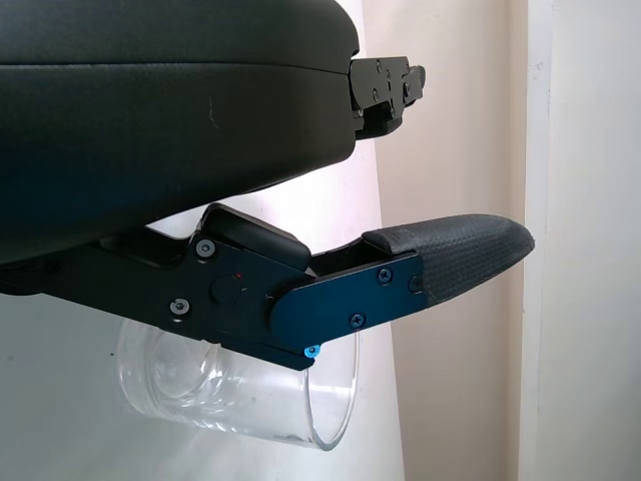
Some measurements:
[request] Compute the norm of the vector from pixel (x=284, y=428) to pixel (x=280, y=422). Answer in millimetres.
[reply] 3
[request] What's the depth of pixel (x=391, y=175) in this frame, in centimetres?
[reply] 66.0
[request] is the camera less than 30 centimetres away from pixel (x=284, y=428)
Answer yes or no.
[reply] Yes
